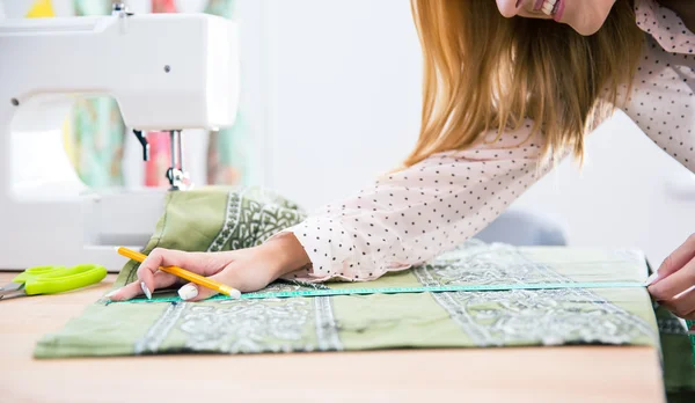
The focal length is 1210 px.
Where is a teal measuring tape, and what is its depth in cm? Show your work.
Position in the image: (401, 291)
Edges: (127, 300), (642, 286)
Size in the image = sqrt((642 - 127)^2 + (300 - 286)^2) = 515 px
Physical size: about 53.8 cm
Distance from the camera = focal length * physical size / size in the image = 1210 * 53.8 / 515 = 126.4 cm
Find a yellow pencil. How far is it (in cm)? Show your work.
Position in the image: (184, 275)
Edges: (117, 249), (240, 295)
Size in the image = sqrt((240 - 117)^2 + (295 - 249)^2) = 131 px
Physical size: about 13.6 cm
Distance from the camera = focal length * physical size / size in the image = 1210 * 13.6 / 131 = 125.6 cm
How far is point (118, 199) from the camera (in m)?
1.539
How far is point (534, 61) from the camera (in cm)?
152.1
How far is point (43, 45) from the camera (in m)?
1.528
